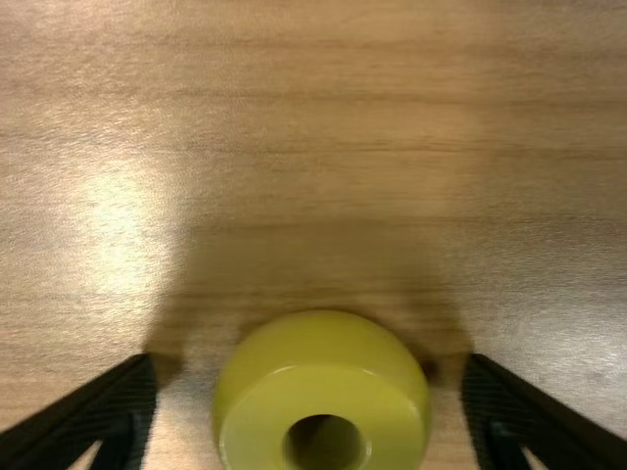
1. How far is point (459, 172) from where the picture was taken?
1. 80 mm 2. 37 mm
1. 80 mm
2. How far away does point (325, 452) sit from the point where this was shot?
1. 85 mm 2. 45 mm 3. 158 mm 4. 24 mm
1. 85 mm
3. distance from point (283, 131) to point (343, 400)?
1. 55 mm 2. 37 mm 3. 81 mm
1. 55 mm
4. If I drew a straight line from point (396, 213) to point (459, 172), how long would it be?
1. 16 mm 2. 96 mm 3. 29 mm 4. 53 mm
1. 16 mm
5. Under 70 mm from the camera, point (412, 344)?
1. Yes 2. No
2. No
